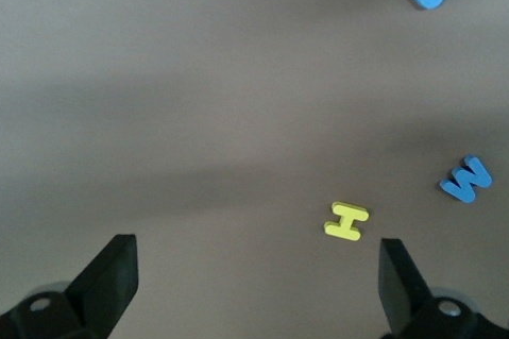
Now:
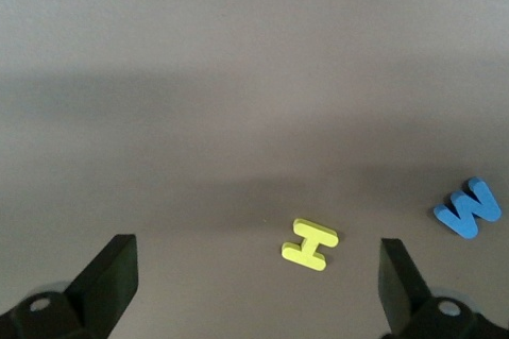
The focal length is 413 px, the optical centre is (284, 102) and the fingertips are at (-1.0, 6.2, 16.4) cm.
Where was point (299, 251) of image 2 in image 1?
[338, 227]
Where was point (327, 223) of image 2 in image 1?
[359, 203]
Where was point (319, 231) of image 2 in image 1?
[353, 209]
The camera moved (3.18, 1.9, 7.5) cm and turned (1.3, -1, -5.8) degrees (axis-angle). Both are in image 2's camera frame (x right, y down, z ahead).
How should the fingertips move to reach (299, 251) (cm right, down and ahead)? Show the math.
Same point in image 1: (338, 227)
Lens distortion: small
Without the rotation = (338, 227) rotated by (-1.3, 1, 5.8) degrees = (332, 243)
Disparity in x = 332 − 299 = 33 px
Pixels from centre = 332 − 284 = 48 px
Depth = (focal length × move right − pixels from centre × move ahead) / disparity = (413 × 3.18 − 48 × 7.5) / 33 = (1313.34 − 360) / 33 = 953.34 / 33 = 28.9 cm
Right of the camera = (x − centre x) × depth / focal length = (299 − 284) × 28.9 / 413 = 1.0 cm
Down from the camera = (y − centre y) × depth / focal length = (251 − 102) × 28.9 / 413 = 10.4 cm
Offset = (right, down, depth) − fingertips = (1.0, 10.4, 28.9) − (-1.0, 6.2, 16.4) = (2.0, 4.2, 12.5) cm
Between the fingers? no
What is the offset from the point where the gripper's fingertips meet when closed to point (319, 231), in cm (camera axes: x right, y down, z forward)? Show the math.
Same point in image 1: (353, 209)
Lens distortion: small
Without the rotation = (353, 209) rotated by (-1.3, 1, 5.8) degrees = (349, 226)
Disparity in x = 349 − 319 = 30 px
Pixels from centre = 349 − 284 = 65 px
Depth = (focal length × move right − pixels from centre × move ahead) / disparity = (413 × 3.18 − 65 × 7.5) / 30 = (1313.34 − 487.5) / 30 = 825.84 / 30 = 27.5 cm
Right of the camera = (x − centre x) × depth / focal length = (319 − 284) × 27.5 / 413 = 2.3 cm
Down from the camera = (y − centre y) × depth / focal length = (231 − 102) × 27.5 / 413 = 8.6 cm
Offset = (right, down, depth) − fingertips = (2.3, 8.6, 27.5) − (-1.0, 6.2, 16.4) = (3.3, 2.4, 11.1) cm
Between the fingers? no
